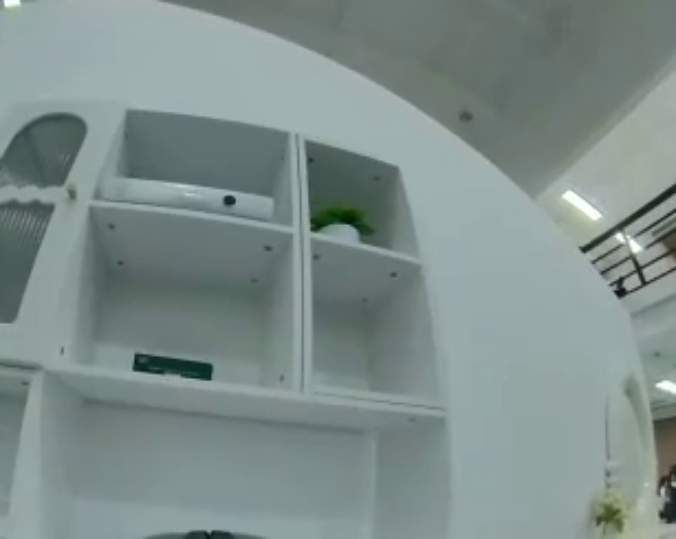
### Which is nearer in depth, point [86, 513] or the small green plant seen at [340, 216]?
Point [86, 513].

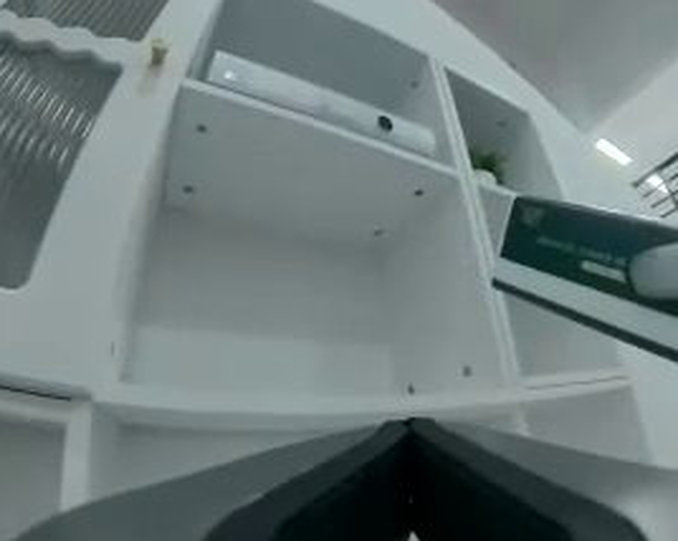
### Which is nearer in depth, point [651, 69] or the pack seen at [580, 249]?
The pack seen at [580, 249].

